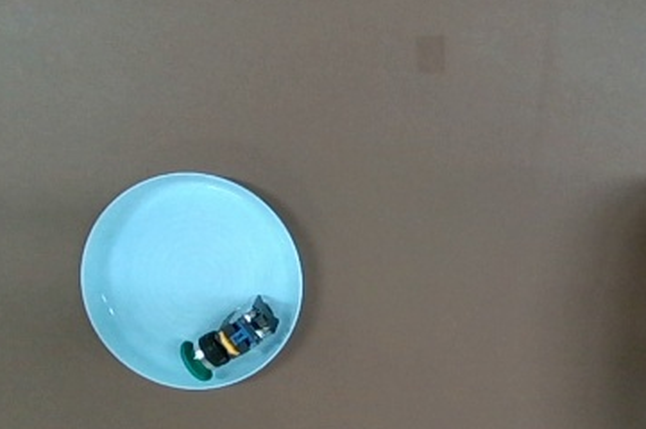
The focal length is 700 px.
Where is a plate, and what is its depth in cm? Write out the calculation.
Location: (185, 249)
Edge pixels: (81, 281), (301, 281)
Size in the image = 301 - 81 = 220 px
True size ≈ 18.3 cm
Distance = focal length × true size / size in the image = 700 × 18.3 / 220 = 58.2 cm
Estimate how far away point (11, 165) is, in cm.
57.8
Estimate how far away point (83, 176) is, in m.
0.58
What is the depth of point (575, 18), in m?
0.56
